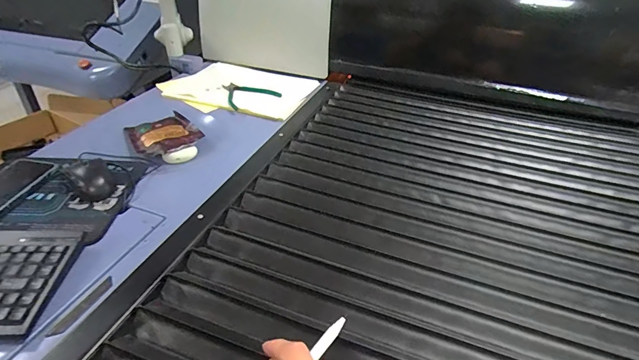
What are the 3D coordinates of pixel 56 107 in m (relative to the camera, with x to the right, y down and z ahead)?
(-0.840, -0.231, 1.251)

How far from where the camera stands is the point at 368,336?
1.446 ft

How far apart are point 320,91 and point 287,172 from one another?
37.1 cm

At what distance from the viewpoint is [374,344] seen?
0.434 m

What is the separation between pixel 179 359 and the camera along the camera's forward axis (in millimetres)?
413

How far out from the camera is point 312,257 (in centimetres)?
52.9

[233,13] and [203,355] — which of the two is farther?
[233,13]

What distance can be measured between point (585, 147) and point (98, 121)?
1005 mm

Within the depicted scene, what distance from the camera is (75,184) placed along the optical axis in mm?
605

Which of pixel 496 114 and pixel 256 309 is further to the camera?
pixel 496 114

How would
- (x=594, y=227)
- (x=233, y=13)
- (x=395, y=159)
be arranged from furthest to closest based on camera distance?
(x=233, y=13) > (x=395, y=159) > (x=594, y=227)

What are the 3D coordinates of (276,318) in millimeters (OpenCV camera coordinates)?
(-51, 163, 462)

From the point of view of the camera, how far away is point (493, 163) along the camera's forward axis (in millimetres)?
758

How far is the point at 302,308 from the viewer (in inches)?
18.60

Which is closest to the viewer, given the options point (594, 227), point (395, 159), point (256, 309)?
point (256, 309)

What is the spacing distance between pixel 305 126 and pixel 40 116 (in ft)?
3.119

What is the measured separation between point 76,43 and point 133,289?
4.240 ft

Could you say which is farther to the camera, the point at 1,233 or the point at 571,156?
the point at 571,156

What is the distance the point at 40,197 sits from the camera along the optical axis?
59.8 cm

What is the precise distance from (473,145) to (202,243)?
0.571 meters

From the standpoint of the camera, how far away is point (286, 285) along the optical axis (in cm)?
49.4

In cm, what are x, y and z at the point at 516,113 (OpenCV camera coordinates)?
(44.9, -15.1, 89.0)

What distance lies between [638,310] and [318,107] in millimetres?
672
